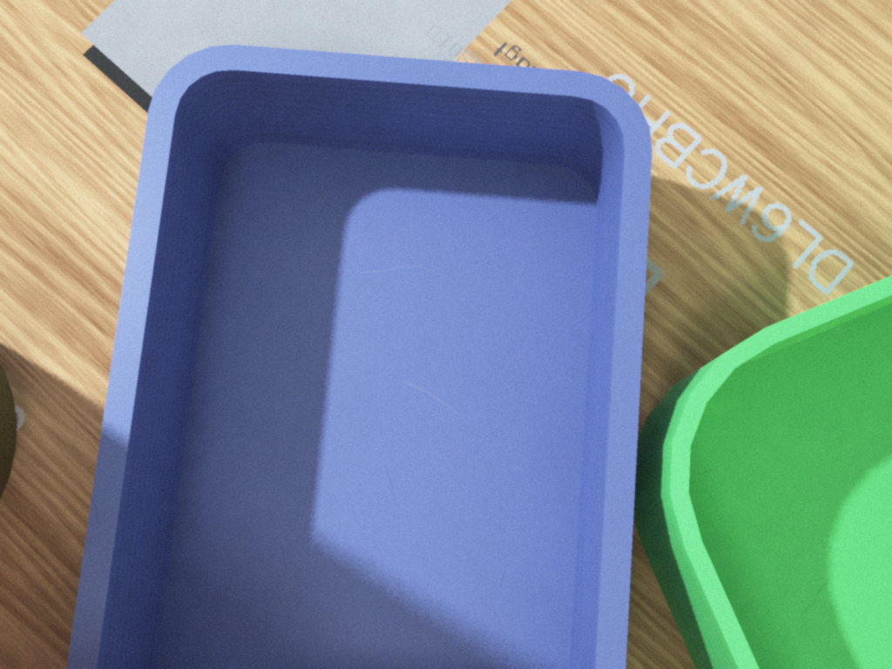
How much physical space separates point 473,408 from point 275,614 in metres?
0.069

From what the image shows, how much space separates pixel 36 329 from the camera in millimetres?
263

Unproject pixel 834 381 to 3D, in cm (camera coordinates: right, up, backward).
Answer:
(9.7, -1.2, -25.6)

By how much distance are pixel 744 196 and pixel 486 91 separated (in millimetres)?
83

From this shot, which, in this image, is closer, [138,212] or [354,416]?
[138,212]

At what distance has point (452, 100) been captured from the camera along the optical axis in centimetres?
23.2

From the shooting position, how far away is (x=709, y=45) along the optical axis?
276 millimetres

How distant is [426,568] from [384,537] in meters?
0.013

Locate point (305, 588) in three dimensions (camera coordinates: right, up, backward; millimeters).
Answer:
(-34, -61, -248)

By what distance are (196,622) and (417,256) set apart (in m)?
0.105

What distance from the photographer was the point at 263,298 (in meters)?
0.261

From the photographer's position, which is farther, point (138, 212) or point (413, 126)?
point (413, 126)

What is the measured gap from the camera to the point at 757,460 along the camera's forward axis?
0.253 metres

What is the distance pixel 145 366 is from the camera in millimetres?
218

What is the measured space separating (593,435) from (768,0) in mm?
133

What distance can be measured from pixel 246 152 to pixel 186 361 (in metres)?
0.058

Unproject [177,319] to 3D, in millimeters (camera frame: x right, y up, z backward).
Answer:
(-63, 4, -239)

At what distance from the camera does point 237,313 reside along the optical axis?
26.0 centimetres

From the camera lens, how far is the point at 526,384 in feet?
0.842

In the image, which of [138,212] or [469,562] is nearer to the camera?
[138,212]

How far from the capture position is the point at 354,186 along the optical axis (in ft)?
0.874
